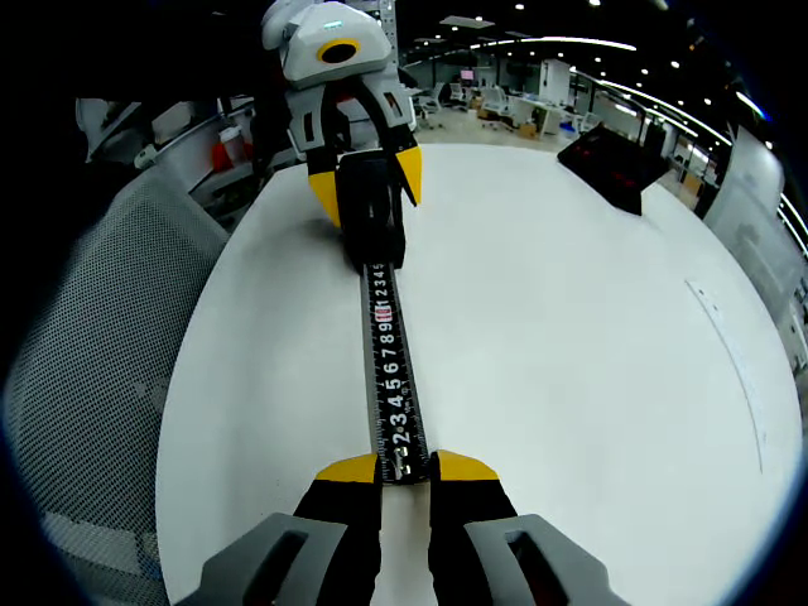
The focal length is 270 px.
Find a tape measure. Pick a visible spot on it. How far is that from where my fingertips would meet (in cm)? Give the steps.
Where the fingertips would meet: pixel (414, 443), depth ≈ 12.5 cm
Tape measure: pixel (402, 451), depth ≈ 11.5 cm
Forward = object depth - fingertip depth = 11.5 - 12.5 = -1.0 cm
Right of the fingertips ≈ -0.6 cm
Down from the fingertips ≈ -0.1 cm
Total distance = √(forward² + right² + down²) = √((-1.0)² + (-0.6)² + (-0.1)²) = 1.2 cm
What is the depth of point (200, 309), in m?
0.20
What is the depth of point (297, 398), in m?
0.14
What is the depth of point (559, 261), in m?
0.20
